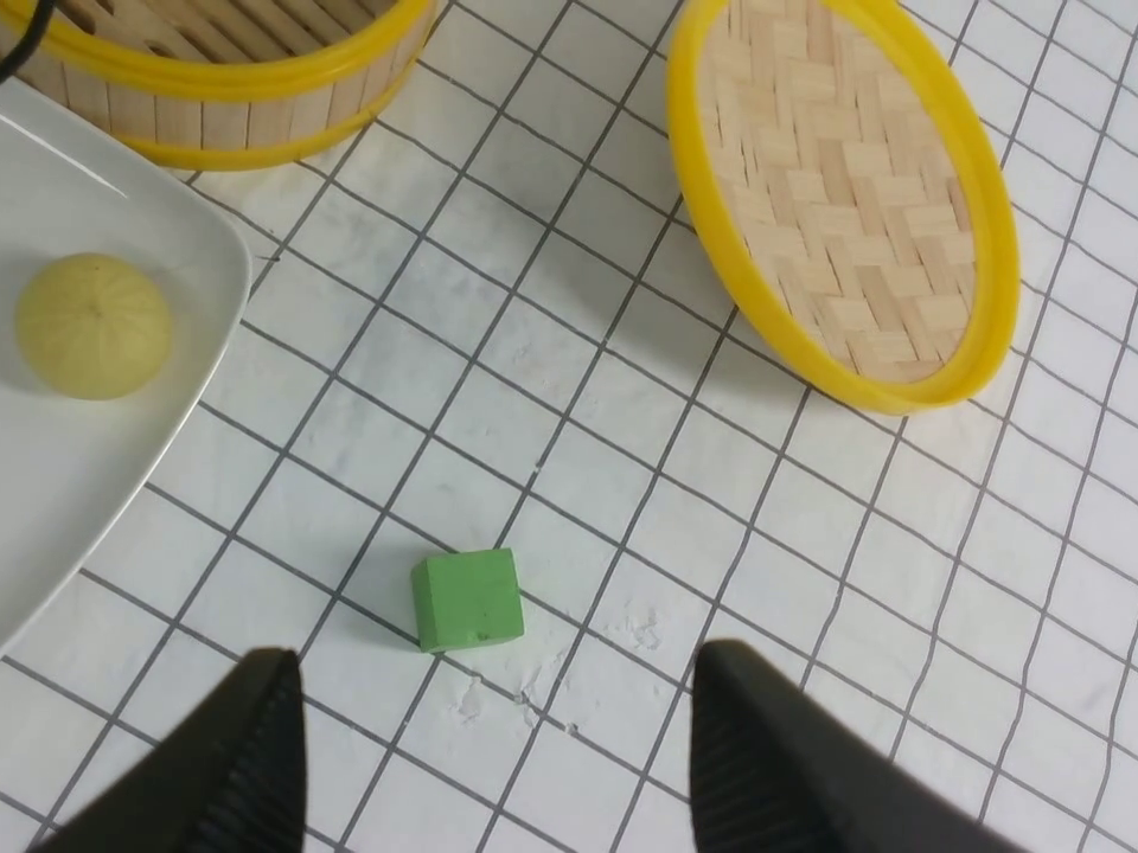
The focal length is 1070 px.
Q: What's the camera depth reading for the green cube seen at [468, 598] in inches? Reply in plain English.
A: Looking through the camera, the green cube seen at [468, 598] is about 16 inches away.
Q: Compared to 1 inch, is the green cube seen at [468, 598] wider?
A: yes
